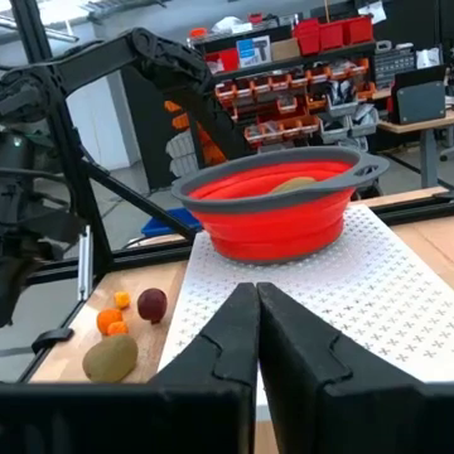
**Is the white perforated rack at <365, 283> neither left of the centre nor in the exact middle of the photo?**
yes

**Tapping the dark red fruit at <151, 303> on its right edge sends it which way, toward the centre or away from the centre of the image?**
away from the centre

